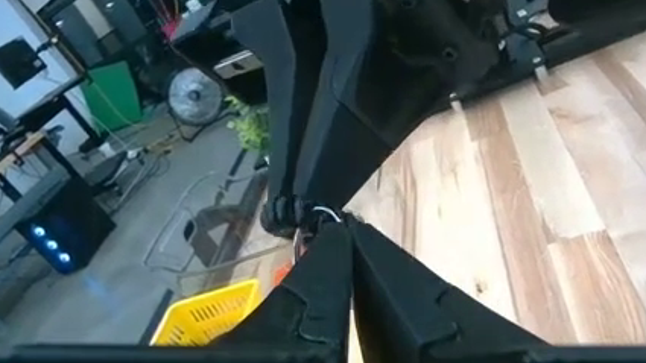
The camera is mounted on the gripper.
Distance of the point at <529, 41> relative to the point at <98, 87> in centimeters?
516
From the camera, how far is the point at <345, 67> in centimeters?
15
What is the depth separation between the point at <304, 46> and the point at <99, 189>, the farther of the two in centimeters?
419
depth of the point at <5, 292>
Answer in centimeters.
395
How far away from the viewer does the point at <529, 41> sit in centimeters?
64
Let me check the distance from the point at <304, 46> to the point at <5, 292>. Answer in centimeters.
469
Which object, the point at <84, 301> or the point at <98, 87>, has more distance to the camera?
point at <98, 87>
